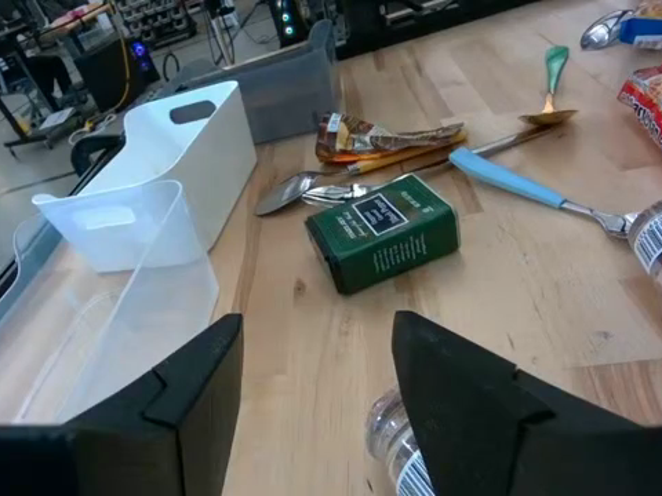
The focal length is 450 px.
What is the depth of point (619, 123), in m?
0.328
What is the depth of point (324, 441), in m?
0.211
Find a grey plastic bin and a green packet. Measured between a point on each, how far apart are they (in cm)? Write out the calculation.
Grey plastic bin: at (288, 80), depth ≈ 46.3 cm
Green packet: at (389, 232), depth ≈ 26.5 cm
Gap across the image ≈ 17.5 cm
Depth gap = 46.3 - 26.5 = 19.8 cm
Distance = √(gap across the image² + depth gap²) = √(17.5² + 19.8²) = 26.4 cm
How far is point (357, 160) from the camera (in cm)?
38.9
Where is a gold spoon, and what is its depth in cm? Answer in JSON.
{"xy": [552, 116], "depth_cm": 34.1}
